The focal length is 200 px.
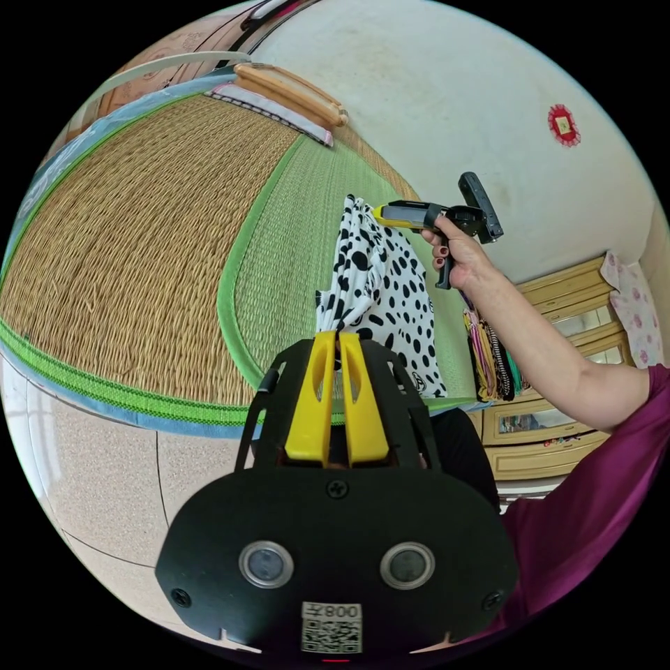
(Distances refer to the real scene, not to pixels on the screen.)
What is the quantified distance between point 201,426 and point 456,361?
3.092ft

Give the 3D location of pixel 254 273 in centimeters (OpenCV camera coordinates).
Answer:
(-11.5, -9.1, 24.9)

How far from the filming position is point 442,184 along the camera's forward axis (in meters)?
1.04

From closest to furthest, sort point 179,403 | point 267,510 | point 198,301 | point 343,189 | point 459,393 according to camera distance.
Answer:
point 267,510 → point 179,403 → point 198,301 → point 343,189 → point 459,393

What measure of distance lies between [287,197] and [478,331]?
1.27m

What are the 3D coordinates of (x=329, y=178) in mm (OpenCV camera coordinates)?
(-24, -467, 456)

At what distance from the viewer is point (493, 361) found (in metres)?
0.97

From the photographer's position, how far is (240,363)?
0.676 feet

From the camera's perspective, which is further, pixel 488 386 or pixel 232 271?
pixel 488 386

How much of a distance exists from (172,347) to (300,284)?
204mm

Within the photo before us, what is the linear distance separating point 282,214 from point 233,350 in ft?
0.86

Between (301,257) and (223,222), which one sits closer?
(223,222)

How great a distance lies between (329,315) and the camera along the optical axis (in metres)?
0.30

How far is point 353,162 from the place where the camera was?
61.4 cm

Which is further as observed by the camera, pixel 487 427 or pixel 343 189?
pixel 487 427

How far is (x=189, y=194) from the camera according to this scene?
195mm

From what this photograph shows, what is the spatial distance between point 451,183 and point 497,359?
1.27m

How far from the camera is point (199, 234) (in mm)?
204

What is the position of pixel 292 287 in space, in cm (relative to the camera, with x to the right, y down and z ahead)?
(-6.8, -7.8, 28.7)

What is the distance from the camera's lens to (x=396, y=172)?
3.255 ft

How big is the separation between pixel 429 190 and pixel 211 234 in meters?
1.59

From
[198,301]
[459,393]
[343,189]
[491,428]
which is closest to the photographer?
[198,301]

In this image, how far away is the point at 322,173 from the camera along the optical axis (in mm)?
442
